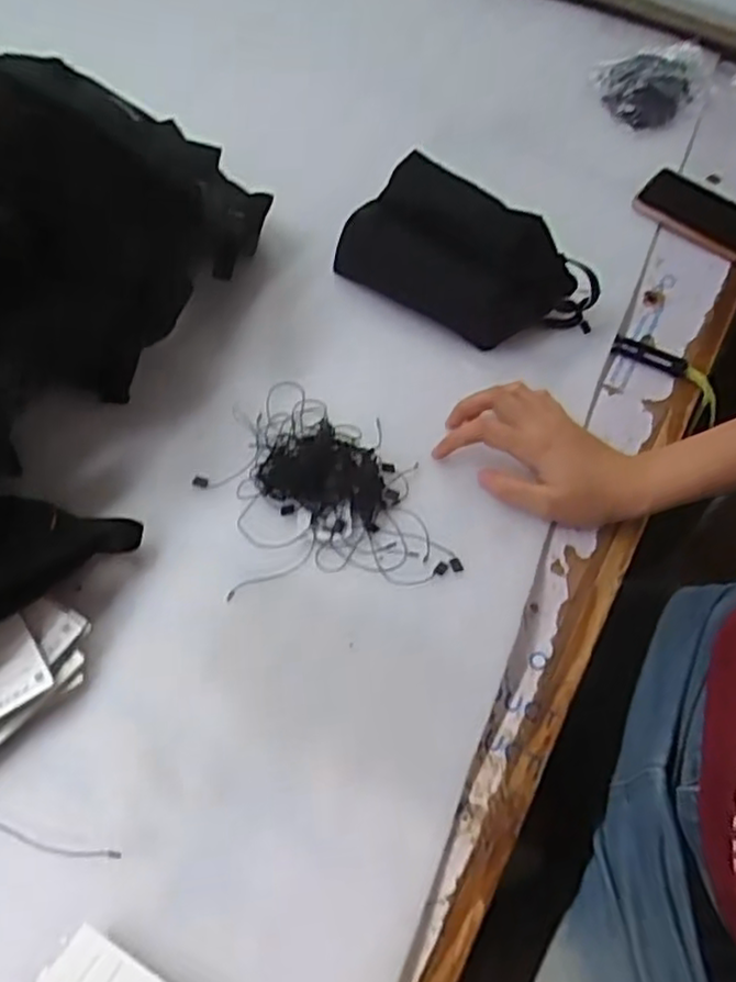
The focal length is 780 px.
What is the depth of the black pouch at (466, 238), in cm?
64.7
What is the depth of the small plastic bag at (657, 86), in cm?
90.6
